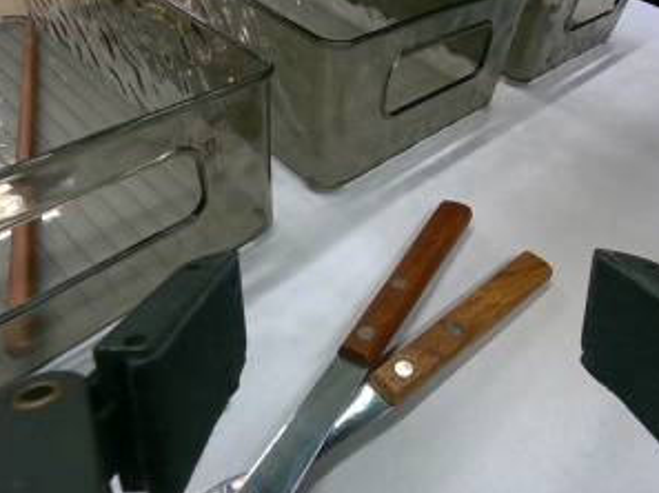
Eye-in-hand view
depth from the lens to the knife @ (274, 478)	5 inches.
